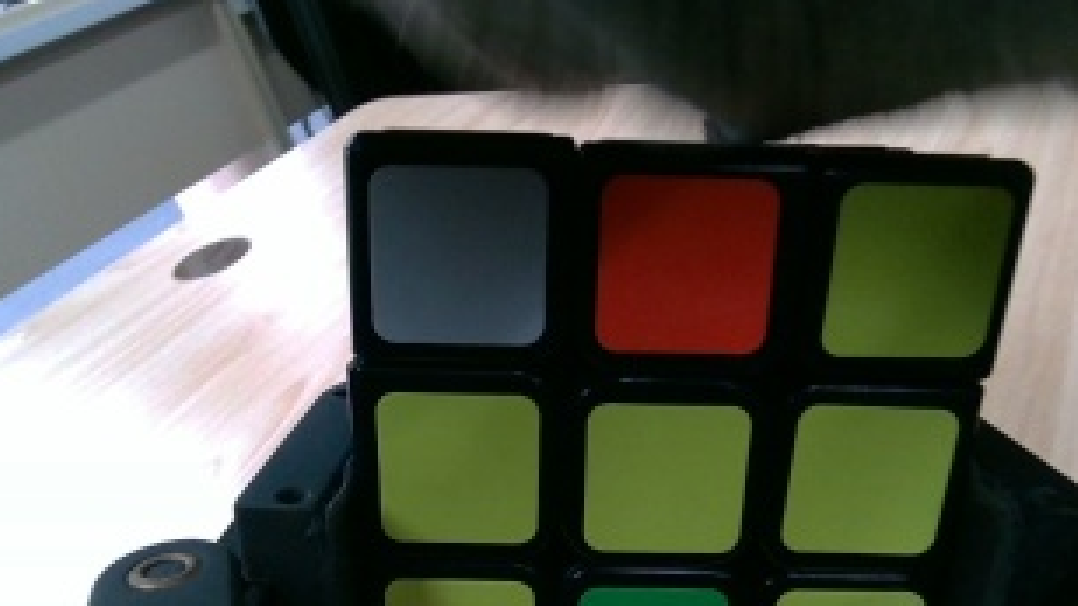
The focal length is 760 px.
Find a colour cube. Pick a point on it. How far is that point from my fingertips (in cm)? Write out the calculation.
Where the fingertips would meet: pixel (615, 426), depth ≈ 11.2 cm
Colour cube: pixel (684, 450), depth ≈ 7.6 cm
Ahead = object depth − fingertip depth = 7.6 − 11.2 = -3.6 cm
Right of the fingertips ≈ 0.4 cm
Down from the fingertips ≈ 0.2 cm
Distance = √(ahead² + right² + down²) = √((-3.6)² + 0.4² + 0.2²) = 3.6 cm
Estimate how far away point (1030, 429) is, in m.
0.217
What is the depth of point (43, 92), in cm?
137.4
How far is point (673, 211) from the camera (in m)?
0.070
